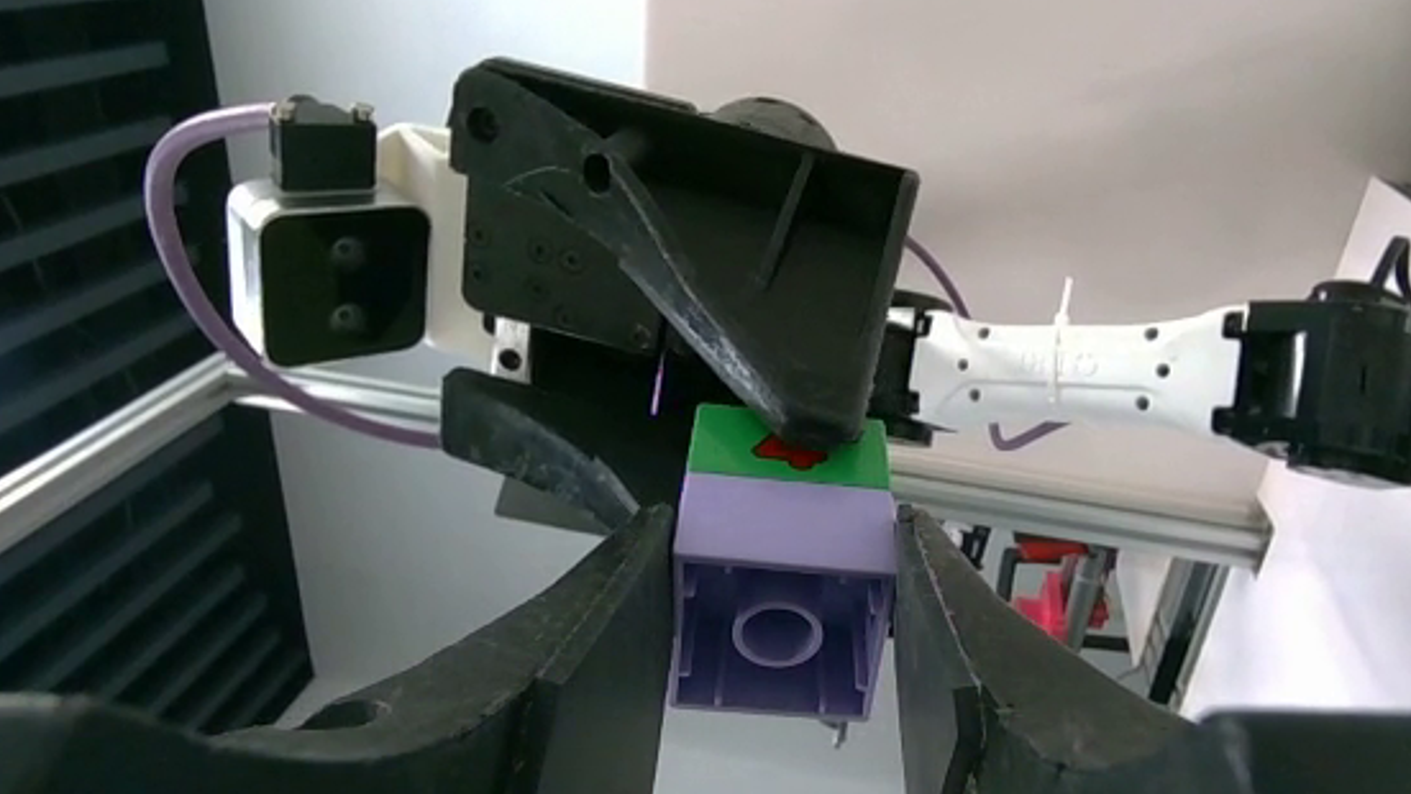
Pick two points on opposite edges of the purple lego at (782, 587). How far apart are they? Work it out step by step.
Real size: about 3.6 cm
Edge pixels: (771, 714), (792, 482)
Apparent size = sqrt((792 - 771)^2 + (714 - 482)^2) = 233 px
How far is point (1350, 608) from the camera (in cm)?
65.0
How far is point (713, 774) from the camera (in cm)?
291.3
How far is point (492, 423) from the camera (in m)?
0.24
